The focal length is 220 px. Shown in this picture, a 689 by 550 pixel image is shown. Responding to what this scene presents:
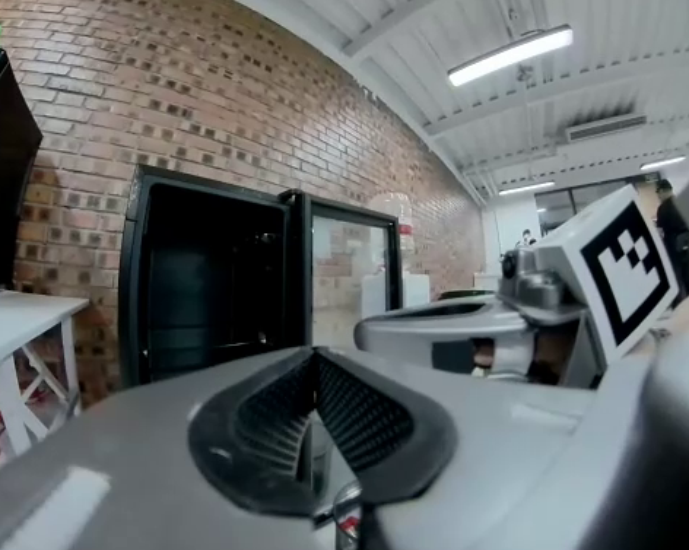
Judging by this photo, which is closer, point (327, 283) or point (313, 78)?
point (327, 283)

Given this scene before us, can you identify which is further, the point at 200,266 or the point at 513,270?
the point at 200,266

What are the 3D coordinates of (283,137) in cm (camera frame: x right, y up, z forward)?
(-28.9, 68.8, 94.4)

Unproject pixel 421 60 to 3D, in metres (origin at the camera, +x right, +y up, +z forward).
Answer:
(0.871, 2.088, 1.591)

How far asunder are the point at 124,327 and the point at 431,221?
253.9cm

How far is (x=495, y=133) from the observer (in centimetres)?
272.0

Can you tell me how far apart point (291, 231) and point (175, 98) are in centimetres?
78.2

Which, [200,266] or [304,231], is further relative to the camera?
[200,266]

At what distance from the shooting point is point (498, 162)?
3405 mm

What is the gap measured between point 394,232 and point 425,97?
256.1 cm

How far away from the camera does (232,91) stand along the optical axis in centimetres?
71.9

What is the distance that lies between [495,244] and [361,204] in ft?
13.972

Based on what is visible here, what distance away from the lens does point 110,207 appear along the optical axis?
1.457ft

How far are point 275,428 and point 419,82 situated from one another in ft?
9.767

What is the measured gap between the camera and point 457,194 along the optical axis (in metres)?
3.330

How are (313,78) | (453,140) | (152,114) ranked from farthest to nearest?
(453,140), (313,78), (152,114)

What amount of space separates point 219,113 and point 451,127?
2.998 meters

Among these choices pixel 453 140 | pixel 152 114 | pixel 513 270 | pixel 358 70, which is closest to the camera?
pixel 513 270

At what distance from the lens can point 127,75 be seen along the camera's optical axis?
1.242ft

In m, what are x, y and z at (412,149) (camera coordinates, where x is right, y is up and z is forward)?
(0.763, 1.308, 2.117)

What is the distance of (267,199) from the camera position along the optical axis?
0.489 m

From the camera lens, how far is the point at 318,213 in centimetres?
53.5

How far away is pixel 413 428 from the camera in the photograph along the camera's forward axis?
0.061 m
